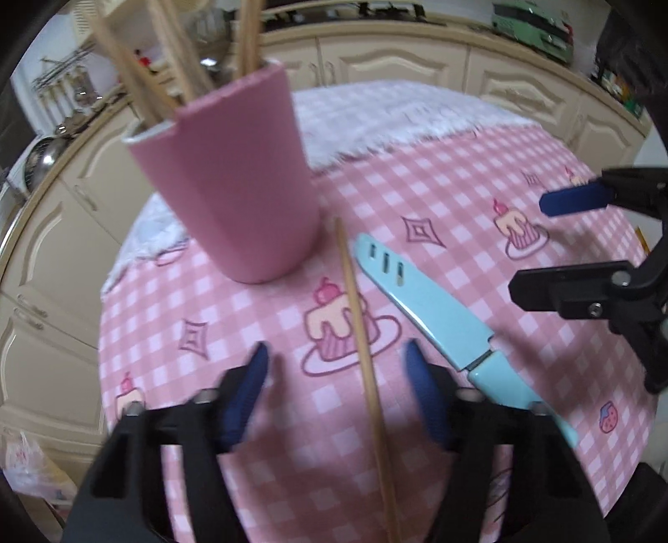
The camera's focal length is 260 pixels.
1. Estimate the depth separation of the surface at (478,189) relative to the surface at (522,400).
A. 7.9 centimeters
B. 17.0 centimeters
A
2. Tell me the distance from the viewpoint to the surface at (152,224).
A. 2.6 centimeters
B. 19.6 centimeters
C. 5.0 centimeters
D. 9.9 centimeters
B
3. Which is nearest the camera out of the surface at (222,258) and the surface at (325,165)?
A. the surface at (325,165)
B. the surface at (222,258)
B
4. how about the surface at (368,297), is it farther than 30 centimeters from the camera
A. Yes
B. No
B
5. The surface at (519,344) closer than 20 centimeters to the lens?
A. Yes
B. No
A
